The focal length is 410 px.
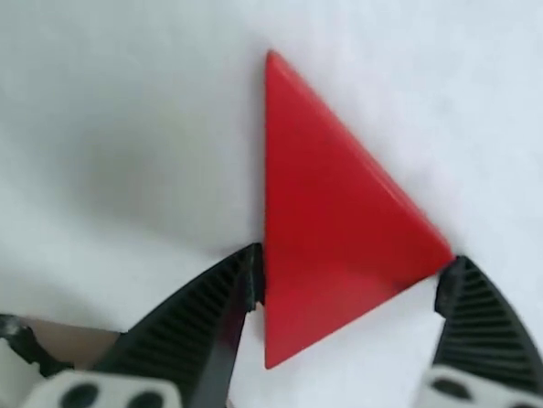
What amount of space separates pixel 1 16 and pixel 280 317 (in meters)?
0.11

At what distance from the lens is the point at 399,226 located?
108 millimetres

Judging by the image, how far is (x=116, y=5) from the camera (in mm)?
93

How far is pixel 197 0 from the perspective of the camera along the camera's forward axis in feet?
0.30

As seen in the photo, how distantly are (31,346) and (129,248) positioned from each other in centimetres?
6.3

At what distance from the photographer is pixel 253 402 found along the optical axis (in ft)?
0.51

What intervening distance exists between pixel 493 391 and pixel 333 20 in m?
0.08

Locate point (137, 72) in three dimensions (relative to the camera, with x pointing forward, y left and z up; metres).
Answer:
(0.100, 0.032, 0.031)

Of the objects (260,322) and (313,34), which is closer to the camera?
(313,34)

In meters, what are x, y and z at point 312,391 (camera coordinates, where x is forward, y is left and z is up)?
(0.150, -0.015, -0.068)

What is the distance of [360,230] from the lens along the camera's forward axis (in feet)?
0.36

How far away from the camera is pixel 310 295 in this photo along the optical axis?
0.12 metres

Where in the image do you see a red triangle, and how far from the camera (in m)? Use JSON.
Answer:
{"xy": [329, 220], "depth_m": 0.111}

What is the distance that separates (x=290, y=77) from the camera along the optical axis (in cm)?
9.3

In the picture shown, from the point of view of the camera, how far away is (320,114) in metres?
0.10

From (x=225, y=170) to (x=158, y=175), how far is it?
0.02 meters

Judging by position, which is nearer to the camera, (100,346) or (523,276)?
(523,276)

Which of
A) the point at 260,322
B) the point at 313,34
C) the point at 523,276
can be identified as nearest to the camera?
the point at 313,34
